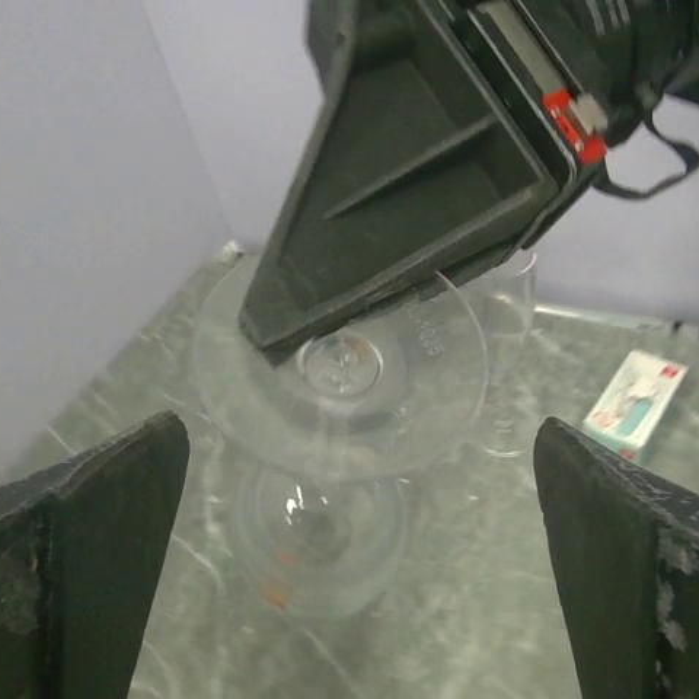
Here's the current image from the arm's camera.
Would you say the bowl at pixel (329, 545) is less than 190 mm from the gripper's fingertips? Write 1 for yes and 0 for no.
0
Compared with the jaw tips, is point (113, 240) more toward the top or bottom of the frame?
top
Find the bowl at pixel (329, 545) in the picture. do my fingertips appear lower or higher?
higher
